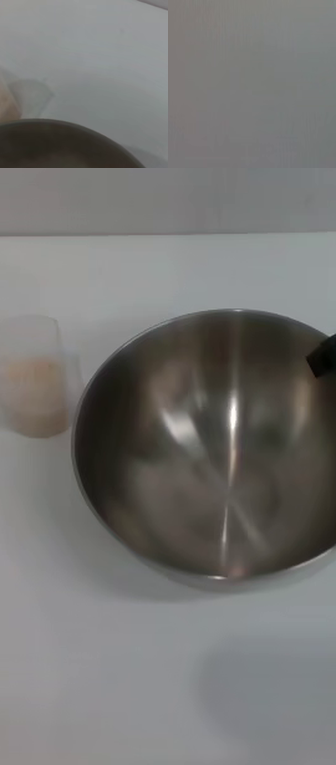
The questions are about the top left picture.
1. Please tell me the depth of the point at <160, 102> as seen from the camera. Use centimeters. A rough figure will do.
33
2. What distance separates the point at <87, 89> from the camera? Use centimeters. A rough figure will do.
35
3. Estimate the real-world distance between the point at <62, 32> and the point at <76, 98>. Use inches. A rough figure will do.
4
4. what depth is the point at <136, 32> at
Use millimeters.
387
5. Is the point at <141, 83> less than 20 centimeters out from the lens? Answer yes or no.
No
